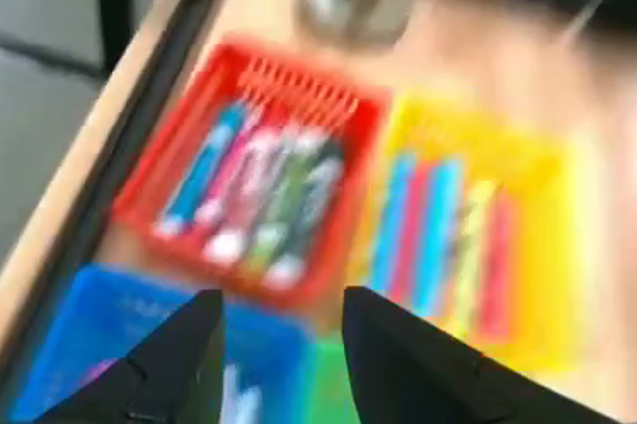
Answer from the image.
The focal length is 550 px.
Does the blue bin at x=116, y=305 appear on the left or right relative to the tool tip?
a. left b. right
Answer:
a.
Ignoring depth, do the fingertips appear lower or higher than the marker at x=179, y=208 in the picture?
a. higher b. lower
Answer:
b.
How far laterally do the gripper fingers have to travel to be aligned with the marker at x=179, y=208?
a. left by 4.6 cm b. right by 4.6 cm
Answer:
a.
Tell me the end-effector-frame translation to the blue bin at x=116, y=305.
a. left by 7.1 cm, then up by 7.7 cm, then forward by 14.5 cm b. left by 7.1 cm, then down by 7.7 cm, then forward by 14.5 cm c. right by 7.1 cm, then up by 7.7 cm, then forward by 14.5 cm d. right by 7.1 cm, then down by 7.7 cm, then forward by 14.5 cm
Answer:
b.
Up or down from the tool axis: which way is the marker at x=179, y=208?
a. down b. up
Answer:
a.
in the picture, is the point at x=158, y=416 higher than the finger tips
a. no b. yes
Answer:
a.
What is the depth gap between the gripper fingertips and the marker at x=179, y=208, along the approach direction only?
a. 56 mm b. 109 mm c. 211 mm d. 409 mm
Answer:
c.
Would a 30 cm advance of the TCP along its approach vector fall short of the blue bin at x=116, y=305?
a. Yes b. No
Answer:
b.
